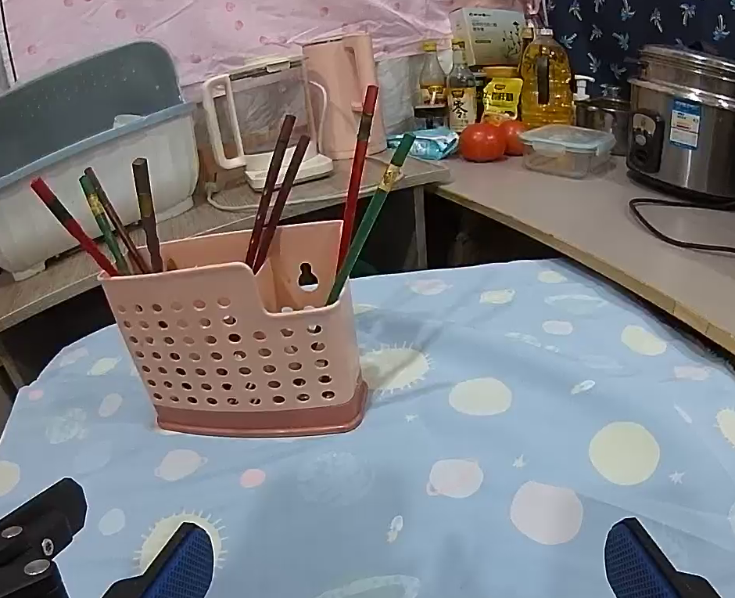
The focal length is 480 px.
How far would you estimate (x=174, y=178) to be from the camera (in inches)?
28.13

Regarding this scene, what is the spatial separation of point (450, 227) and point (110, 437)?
71.5 cm

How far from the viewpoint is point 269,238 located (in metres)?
0.35

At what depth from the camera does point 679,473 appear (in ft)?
0.88

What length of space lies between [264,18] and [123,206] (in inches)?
20.05

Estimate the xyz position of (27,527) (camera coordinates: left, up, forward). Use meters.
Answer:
(0.093, -0.054, 0.095)

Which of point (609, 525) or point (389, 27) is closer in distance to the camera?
point (609, 525)

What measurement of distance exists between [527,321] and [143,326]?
0.35 meters

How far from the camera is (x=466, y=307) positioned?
50.2 cm

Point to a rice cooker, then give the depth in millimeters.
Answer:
[688, 118], 605 millimeters

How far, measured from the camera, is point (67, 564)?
0.27 meters

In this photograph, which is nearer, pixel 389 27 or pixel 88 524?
pixel 88 524

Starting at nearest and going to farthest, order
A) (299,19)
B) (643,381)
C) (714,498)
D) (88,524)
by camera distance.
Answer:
(714,498), (88,524), (643,381), (299,19)

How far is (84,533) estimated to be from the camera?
0.29 metres

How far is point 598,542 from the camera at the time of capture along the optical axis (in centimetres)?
23.9

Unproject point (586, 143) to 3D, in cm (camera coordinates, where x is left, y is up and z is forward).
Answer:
(-36.3, 28.3, 74.8)

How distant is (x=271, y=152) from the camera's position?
0.80 m

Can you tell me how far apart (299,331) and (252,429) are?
0.10 metres
